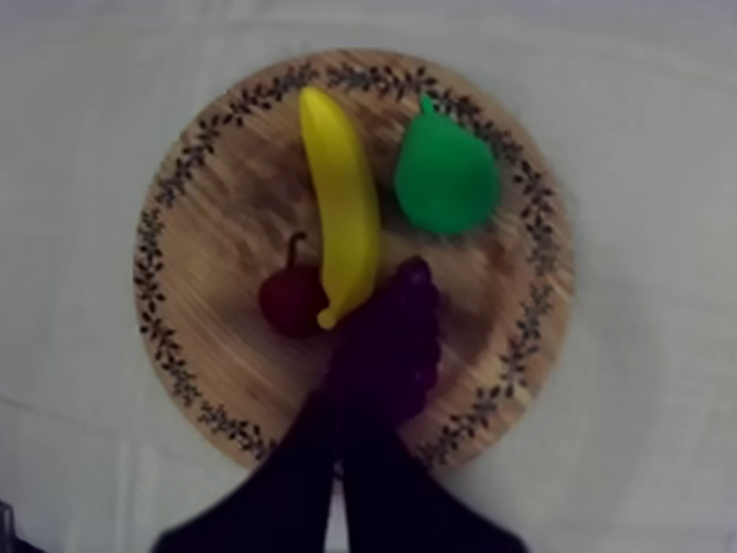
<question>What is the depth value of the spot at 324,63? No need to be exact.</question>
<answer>It's roughly 0.38 metres from the lens.</answer>
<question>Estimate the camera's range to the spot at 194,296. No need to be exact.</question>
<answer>I'd say 0.39 metres.</answer>
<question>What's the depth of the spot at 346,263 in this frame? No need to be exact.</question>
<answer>Approximately 0.34 metres.</answer>
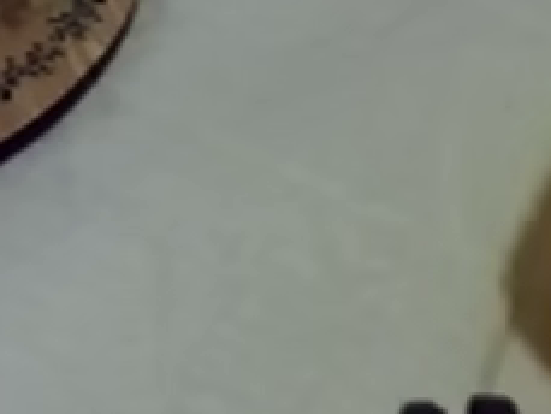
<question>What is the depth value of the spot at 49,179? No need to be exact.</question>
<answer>It's roughly 0.33 metres from the lens.</answer>
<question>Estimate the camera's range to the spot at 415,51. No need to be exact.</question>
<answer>I'd say 0.42 metres.</answer>
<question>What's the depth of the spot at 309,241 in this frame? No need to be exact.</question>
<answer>Approximately 0.34 metres.</answer>
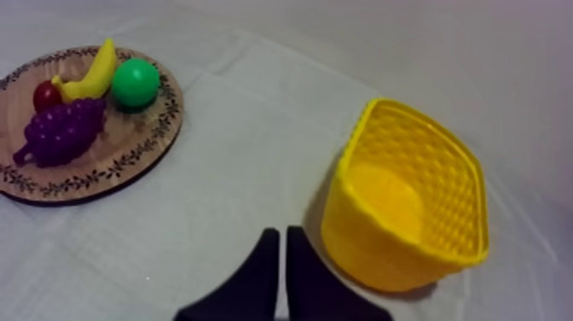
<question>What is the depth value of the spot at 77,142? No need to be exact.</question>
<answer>It's roughly 0.30 metres from the lens.</answer>
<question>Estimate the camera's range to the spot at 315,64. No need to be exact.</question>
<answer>I'd say 0.63 metres.</answer>
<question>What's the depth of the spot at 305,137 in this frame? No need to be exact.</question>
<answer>Approximately 0.47 metres.</answer>
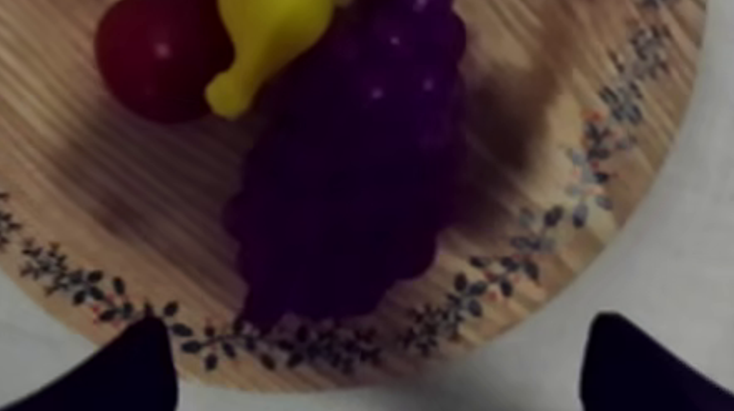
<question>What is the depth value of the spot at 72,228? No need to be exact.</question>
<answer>It's roughly 0.23 metres from the lens.</answer>
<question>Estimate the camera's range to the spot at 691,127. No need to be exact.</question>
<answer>I'd say 0.22 metres.</answer>
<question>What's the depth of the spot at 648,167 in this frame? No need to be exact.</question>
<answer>Approximately 0.21 metres.</answer>
